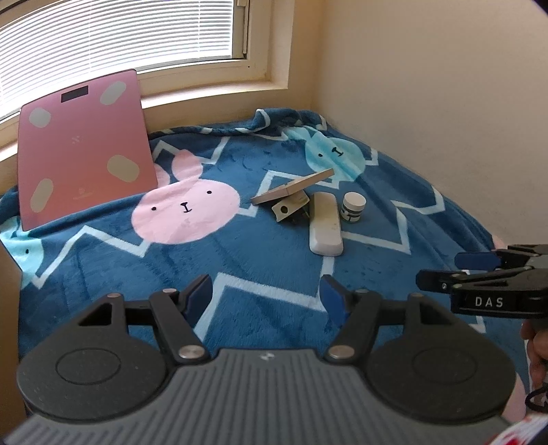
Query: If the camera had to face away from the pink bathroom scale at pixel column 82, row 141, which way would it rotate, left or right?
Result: Right.
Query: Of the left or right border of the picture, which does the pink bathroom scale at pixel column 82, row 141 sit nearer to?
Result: Left.
